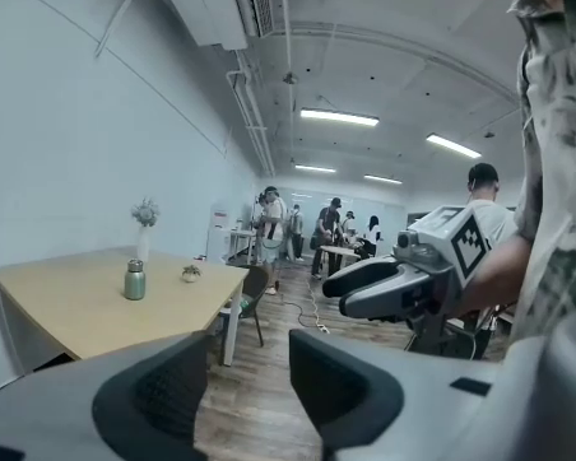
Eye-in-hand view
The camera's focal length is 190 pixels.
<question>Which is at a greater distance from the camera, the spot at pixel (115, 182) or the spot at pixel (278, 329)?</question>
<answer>The spot at pixel (278, 329)</answer>
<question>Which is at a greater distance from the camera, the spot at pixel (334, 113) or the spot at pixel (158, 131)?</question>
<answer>The spot at pixel (334, 113)</answer>
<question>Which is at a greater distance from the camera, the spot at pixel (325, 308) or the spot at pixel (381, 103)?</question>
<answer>The spot at pixel (381, 103)</answer>
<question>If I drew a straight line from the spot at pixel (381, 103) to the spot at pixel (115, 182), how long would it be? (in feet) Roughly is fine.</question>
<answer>16 feet</answer>
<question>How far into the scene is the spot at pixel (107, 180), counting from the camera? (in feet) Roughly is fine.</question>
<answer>3 feet</answer>
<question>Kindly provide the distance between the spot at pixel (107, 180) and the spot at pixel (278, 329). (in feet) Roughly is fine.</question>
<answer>7 feet</answer>
